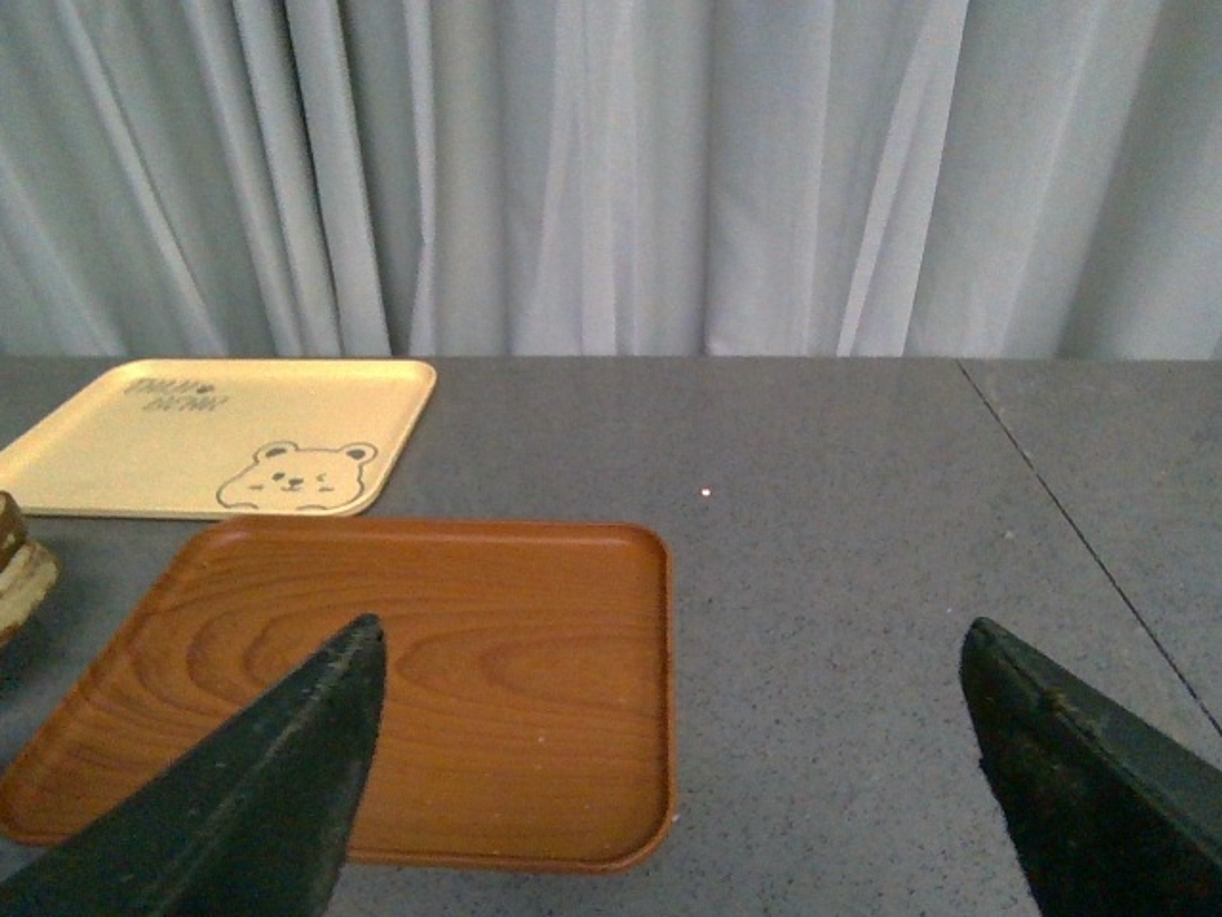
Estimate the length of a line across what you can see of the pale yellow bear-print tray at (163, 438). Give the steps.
Physical size ≈ 31.1 cm
Edge pixels: (18, 439), (405, 439)
Apparent size = 405 - 18 = 387 px
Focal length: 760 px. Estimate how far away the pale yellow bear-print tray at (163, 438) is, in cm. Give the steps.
Depth = focal length × physical size / apparent size = 760 × 31.1 / 387 = 61.1 cm
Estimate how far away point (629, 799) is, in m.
0.34
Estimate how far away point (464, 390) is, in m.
0.67
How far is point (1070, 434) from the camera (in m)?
0.60
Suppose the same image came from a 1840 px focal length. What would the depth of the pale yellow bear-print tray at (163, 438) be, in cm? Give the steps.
Depth = focal length × physical size / apparent size = 1840 × 31.1 / 387 = 147.9 cm
